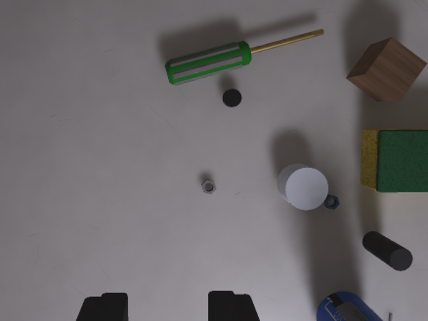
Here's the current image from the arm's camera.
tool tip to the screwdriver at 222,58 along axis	24.1 centimeters
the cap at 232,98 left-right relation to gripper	right
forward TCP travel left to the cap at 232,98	25.0 centimeters
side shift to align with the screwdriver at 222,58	right 4.9 centimeters
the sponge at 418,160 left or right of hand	right
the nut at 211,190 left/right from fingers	right 4.1 centimeters
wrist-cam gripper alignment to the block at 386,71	right 19.2 centimeters and up 9.5 centimeters
